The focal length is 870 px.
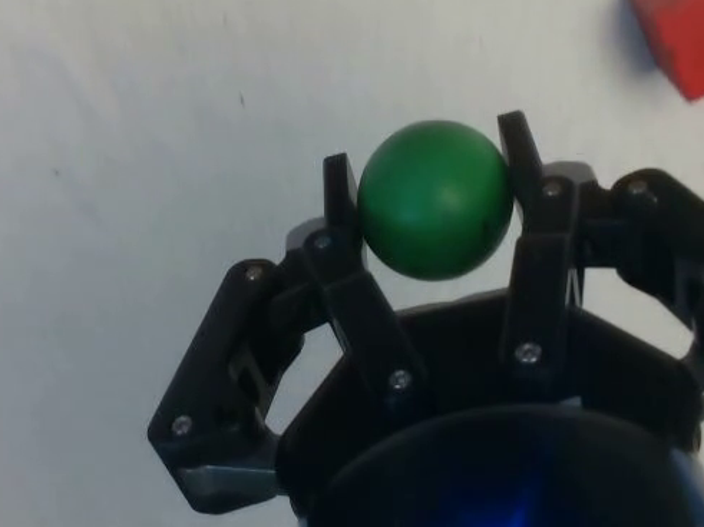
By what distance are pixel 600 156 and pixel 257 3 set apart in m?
0.198

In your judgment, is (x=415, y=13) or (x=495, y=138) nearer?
(x=415, y=13)

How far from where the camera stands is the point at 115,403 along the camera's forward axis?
0.575 meters

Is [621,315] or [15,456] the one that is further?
[15,456]

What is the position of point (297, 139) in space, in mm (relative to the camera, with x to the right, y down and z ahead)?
(-29, -67, 473)

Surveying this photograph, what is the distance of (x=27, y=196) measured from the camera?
492 millimetres

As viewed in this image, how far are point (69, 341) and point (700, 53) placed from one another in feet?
1.285

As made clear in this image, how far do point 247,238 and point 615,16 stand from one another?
0.227 metres

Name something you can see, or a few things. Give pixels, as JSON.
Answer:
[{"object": "green ball", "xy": [435, 198]}]

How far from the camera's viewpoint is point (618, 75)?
0.455 metres

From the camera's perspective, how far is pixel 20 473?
0.611 metres

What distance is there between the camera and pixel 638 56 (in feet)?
1.476

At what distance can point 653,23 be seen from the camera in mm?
402

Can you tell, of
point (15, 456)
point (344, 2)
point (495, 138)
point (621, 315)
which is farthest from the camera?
point (15, 456)

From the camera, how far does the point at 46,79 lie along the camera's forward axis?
1.492ft

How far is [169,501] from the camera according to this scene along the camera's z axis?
0.627 meters

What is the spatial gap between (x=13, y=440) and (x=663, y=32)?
1.559ft

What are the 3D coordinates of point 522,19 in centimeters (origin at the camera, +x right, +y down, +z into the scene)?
(8.4, -12.0, 43.9)
